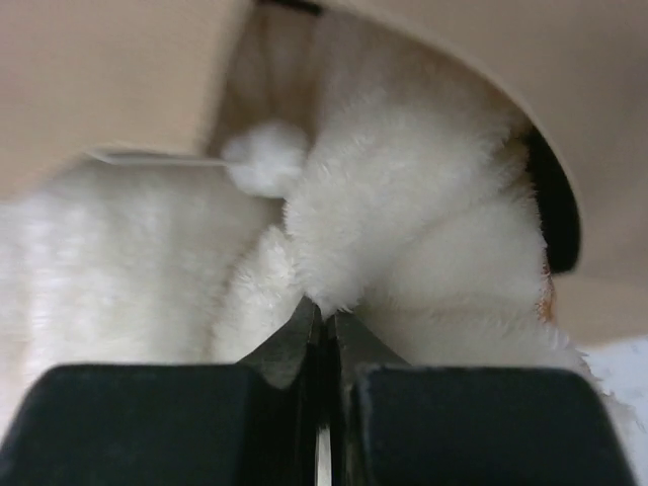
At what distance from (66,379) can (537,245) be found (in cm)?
13.6

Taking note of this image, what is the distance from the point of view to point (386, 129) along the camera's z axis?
0.132m

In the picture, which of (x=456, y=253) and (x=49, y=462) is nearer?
(x=49, y=462)

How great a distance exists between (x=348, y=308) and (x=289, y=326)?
0.026m

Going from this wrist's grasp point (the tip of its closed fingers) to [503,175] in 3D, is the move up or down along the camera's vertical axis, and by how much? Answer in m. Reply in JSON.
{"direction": "up", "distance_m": 0.043}

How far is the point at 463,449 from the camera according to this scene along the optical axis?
29 mm

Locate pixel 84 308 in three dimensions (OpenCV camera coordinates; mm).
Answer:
(-100, 25, 162)

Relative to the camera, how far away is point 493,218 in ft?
0.436

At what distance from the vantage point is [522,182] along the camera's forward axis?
136mm

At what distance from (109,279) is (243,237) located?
58mm

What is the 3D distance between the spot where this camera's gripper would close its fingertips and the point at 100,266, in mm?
94

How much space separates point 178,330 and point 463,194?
0.120m

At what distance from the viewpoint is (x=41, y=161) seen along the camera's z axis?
4.41 inches

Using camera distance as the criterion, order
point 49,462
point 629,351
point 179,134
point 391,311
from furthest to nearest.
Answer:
point 629,351 > point 391,311 > point 179,134 > point 49,462

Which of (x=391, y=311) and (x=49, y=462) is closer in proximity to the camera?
(x=49, y=462)

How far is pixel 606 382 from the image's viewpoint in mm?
238

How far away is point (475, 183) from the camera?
0.430ft

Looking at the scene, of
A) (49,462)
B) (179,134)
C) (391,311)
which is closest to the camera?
(49,462)

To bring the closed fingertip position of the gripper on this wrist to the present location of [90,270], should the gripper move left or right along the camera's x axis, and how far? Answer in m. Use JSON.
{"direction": "left", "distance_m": 0.096}

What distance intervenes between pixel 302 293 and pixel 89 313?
0.096 meters

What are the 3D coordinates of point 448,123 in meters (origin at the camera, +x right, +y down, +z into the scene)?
(0.039, -0.041, 0.129)

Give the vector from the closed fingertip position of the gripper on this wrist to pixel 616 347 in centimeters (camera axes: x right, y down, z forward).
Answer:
(17.8, 4.2, 9.0)

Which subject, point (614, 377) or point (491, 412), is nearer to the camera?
point (491, 412)

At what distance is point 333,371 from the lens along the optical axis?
73mm

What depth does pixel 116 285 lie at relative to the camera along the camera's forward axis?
16.1 centimetres

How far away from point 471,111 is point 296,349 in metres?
0.095

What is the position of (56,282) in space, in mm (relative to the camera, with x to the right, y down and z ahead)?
(-113, 15, 163)
